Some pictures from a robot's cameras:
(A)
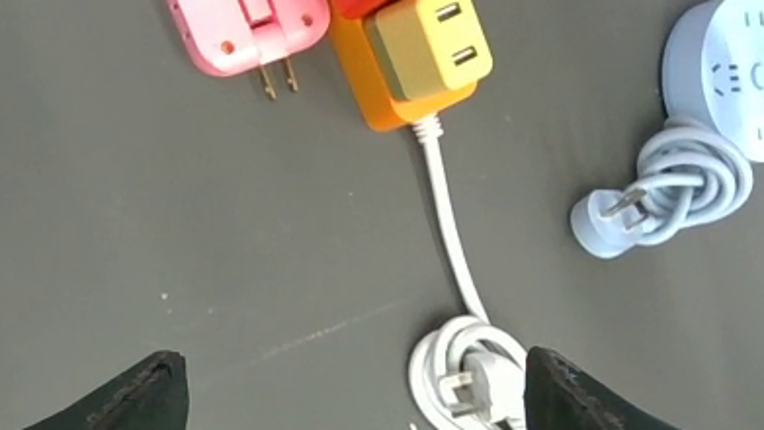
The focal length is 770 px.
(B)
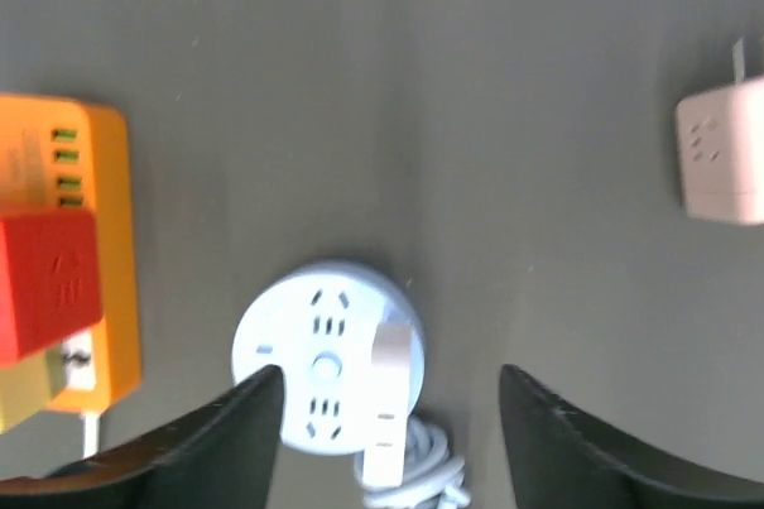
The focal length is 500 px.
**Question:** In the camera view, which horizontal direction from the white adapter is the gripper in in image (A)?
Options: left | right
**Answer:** left

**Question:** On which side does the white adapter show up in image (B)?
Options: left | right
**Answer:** right

